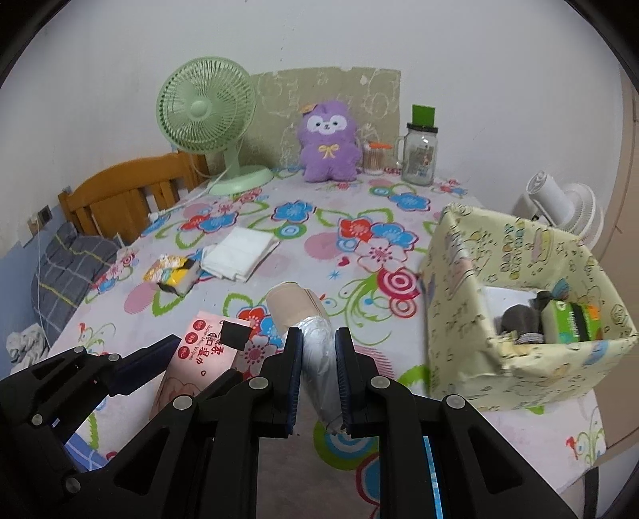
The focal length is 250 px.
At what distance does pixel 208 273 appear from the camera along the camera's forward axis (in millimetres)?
303

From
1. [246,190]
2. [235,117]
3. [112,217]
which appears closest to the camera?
[235,117]

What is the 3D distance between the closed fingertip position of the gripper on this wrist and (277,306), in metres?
0.04

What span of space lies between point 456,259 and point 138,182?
0.94 metres

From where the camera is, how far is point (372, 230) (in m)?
0.36

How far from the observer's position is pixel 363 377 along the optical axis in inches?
3.31

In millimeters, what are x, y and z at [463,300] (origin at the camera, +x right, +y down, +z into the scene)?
(87, 16, 128)

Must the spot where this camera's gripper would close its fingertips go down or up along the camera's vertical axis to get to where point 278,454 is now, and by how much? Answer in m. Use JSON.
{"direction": "down", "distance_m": 0.094}

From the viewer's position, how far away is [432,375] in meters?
0.16

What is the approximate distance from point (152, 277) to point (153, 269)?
0.057ft

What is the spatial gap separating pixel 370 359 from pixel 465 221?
0.579ft

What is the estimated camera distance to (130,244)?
0.83m

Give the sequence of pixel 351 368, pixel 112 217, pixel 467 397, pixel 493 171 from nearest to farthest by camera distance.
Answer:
1. pixel 351 368
2. pixel 467 397
3. pixel 493 171
4. pixel 112 217

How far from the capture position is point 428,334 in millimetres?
198

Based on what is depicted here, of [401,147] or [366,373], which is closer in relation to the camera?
[366,373]

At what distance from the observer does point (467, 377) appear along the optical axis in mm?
109

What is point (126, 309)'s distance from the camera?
0.26 m

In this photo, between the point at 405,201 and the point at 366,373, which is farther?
the point at 405,201

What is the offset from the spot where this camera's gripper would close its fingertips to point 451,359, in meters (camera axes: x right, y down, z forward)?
(0.081, 0.017, 0.001)

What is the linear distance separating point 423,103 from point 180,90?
0.58m

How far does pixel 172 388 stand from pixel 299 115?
25.92 inches

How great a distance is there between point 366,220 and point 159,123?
477 millimetres

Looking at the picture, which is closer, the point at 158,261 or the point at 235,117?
the point at 158,261

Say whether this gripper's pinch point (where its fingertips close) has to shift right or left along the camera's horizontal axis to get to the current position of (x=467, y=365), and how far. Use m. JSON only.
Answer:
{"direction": "right", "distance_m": 0.080}

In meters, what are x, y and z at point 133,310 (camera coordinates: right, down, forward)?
(-0.241, 0.049, 0.255)

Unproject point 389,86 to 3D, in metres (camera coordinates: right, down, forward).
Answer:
(0.185, -0.480, 0.478)

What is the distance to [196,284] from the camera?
0.29m
